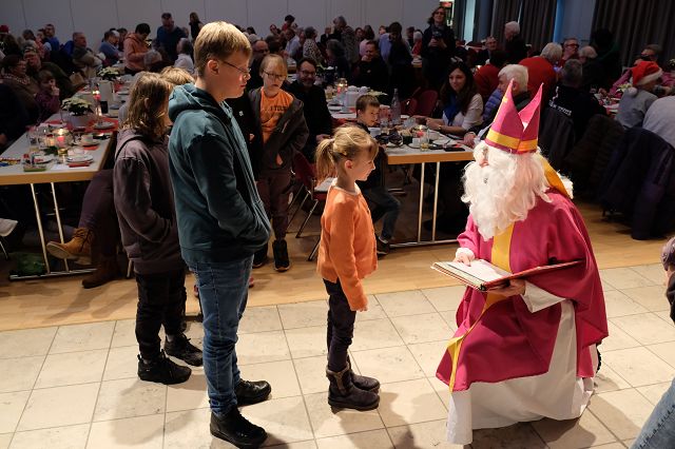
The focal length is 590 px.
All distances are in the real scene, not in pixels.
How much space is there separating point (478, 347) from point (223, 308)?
0.97 meters

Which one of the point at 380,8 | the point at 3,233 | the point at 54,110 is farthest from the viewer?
the point at 380,8

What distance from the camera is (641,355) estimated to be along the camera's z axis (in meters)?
3.06

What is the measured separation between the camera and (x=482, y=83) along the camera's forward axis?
20.3 ft

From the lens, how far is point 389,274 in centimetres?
405

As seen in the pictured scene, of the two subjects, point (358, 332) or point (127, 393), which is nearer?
point (127, 393)

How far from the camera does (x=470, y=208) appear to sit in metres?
2.27

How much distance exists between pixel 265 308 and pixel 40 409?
4.33 feet

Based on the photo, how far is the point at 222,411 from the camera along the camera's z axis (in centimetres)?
238

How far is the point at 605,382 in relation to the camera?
285cm

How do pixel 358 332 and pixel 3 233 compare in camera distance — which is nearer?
pixel 358 332

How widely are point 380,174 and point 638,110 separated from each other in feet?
8.57

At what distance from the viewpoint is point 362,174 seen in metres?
2.41

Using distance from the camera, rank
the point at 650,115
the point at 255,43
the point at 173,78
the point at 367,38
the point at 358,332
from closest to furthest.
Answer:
the point at 173,78 < the point at 358,332 < the point at 650,115 < the point at 255,43 < the point at 367,38

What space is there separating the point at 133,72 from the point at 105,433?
654 cm

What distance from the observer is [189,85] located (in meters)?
2.04

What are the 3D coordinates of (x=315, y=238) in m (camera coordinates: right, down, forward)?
(-0.17, 0.11, 4.69)

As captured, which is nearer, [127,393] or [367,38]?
[127,393]

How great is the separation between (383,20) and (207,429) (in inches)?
564

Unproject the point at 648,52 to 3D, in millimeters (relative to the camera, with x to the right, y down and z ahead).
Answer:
(3802, -2111, 7223)

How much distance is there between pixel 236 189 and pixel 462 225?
3.07 metres

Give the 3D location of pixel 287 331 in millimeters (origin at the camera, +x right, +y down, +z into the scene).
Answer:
(-280, 598, 3297)

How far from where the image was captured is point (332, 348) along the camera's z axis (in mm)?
2555
